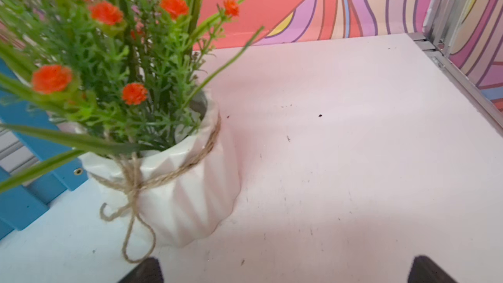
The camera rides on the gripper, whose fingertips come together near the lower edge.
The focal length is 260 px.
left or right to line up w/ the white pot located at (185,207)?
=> left
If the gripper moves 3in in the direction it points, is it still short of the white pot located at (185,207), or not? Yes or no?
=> no
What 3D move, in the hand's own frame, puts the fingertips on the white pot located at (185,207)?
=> 2.6in to the left; 1.2in down; 2.4in forward
